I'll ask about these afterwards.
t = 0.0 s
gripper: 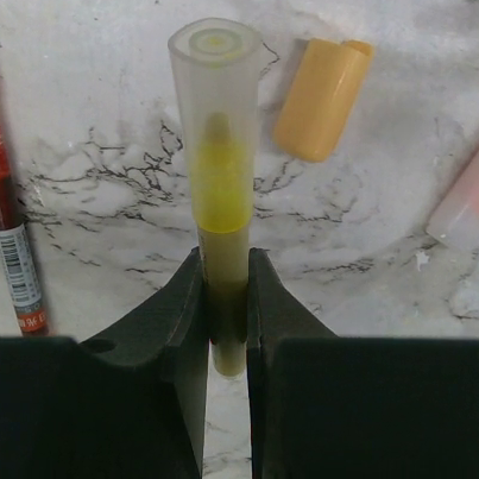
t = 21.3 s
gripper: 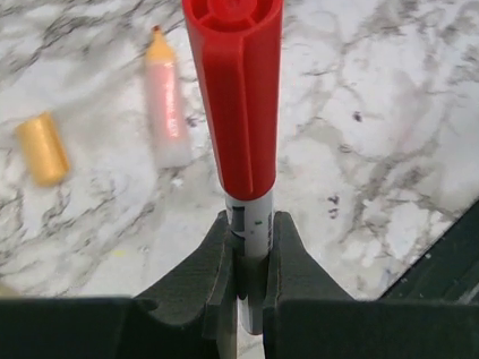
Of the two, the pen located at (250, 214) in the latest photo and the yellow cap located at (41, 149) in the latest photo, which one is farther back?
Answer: The yellow cap
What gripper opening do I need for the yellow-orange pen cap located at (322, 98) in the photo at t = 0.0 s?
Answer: Approx. 2.3 cm
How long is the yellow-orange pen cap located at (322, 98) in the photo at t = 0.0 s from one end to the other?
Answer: Approx. 4.1 cm
